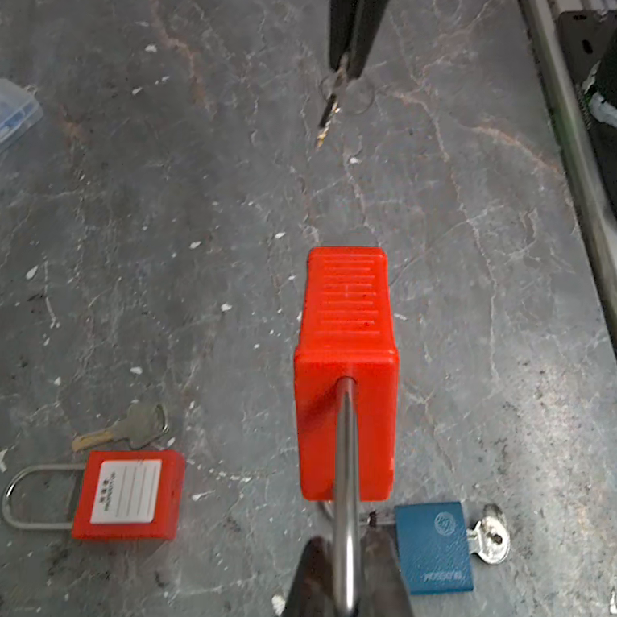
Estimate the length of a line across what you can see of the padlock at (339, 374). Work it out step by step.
Physical span ≈ 2.0 cm
Endpoints: (294, 374), (398, 374)
Span in the image = 398 - 294 = 104 px
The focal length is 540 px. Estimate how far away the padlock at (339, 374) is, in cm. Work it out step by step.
Distance from the camera = focal length × physical span / span in the image = 540 × 2.0 / 104 = 10.4 cm
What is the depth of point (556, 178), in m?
0.39
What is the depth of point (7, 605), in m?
0.26
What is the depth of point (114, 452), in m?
0.28
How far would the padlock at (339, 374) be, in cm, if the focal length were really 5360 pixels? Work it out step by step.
Distance from the camera = focal length × physical span / span in the image = 5360 × 2.0 / 104 = 103.1 cm
